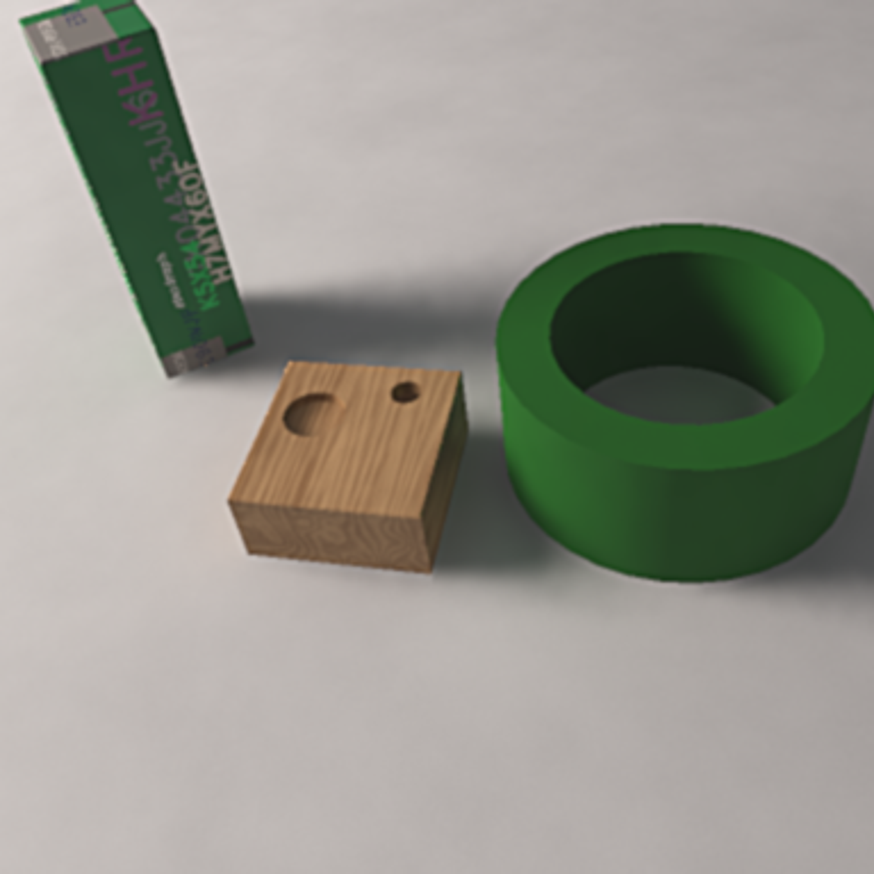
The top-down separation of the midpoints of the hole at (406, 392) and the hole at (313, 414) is 3.0 cm.
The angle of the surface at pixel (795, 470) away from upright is 0 deg.
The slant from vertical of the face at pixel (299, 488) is 90 deg.
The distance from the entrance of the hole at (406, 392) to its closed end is 0.5 cm.
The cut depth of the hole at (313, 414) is 0.4 cm.
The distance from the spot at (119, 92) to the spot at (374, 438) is 12.9 cm.
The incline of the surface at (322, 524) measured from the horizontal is 90 deg.
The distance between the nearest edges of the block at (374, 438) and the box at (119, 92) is 4.7 cm.
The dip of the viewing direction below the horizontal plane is 45 deg.
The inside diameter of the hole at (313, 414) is 2.0 cm.
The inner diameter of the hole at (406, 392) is 1.0 cm.
